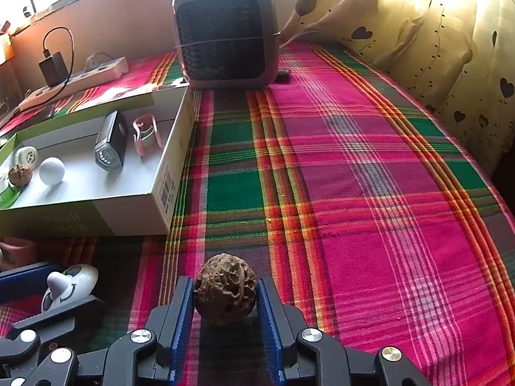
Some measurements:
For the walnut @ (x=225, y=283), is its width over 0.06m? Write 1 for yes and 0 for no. 0
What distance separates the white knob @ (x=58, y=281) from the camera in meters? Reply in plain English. Somewhere near 0.121m.
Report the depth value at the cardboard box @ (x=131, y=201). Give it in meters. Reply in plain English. Roughly 0.140m.
